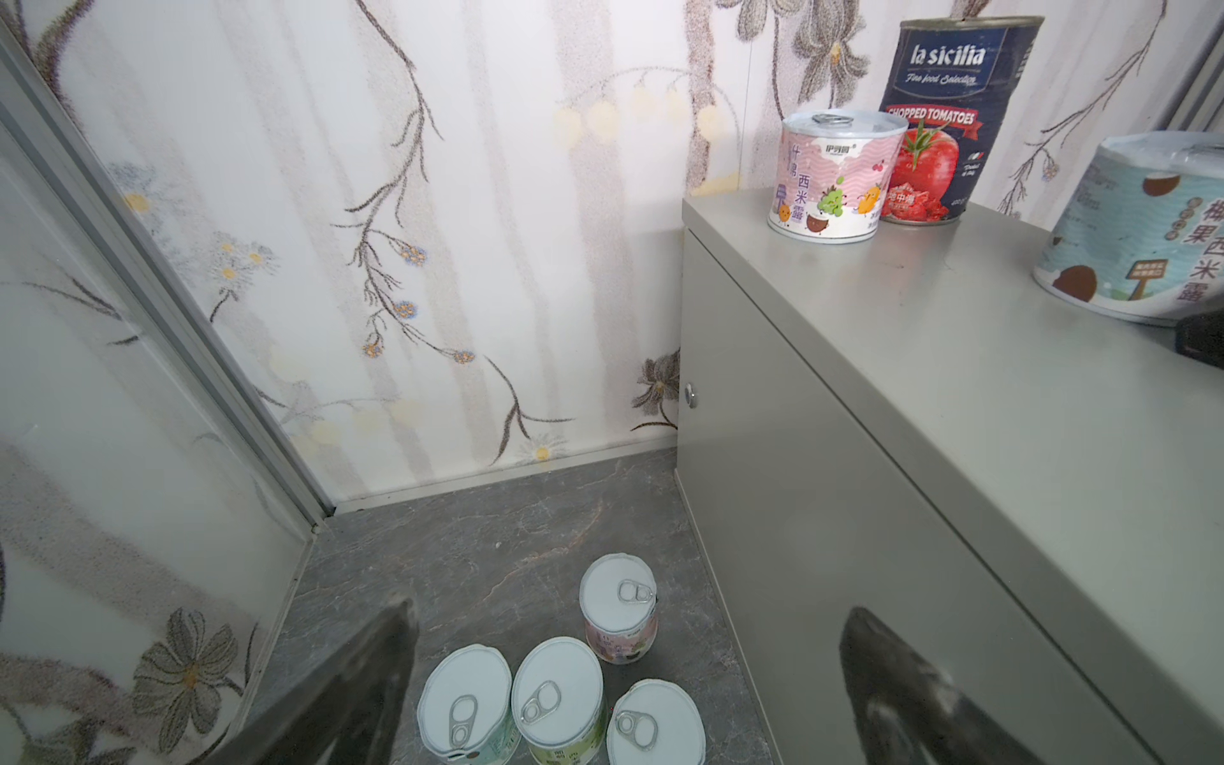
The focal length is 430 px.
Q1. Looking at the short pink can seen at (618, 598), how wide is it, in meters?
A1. About 0.070 m.

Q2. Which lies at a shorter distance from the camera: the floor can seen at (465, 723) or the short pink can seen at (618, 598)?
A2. The floor can.

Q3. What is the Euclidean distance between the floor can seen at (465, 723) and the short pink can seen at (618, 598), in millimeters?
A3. About 150 mm.

